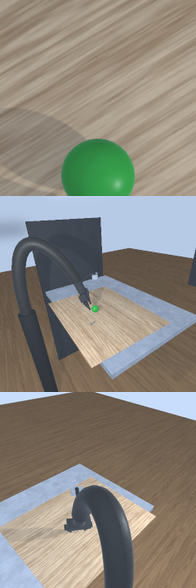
Along the depth axis, the point at (187, 157) lies beyond the ball at (98, 175) by 5 cm.
The range from the camera to the point at (177, 66) is 20 cm.
The point at (181, 165) has a depth from the camera of 19 cm.
